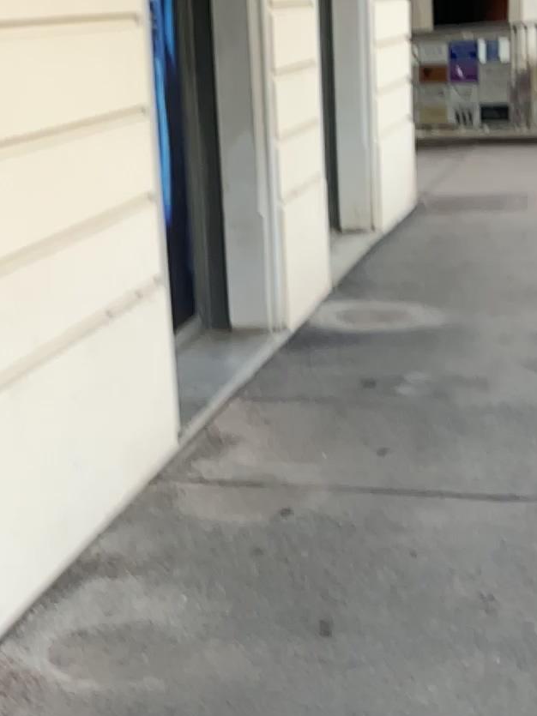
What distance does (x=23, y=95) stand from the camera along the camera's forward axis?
11.2 ft

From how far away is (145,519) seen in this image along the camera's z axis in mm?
3944

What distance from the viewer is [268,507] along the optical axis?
13.1 feet

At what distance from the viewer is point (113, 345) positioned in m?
4.09

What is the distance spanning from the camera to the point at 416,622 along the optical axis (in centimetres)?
322

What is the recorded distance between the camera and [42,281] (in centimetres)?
357
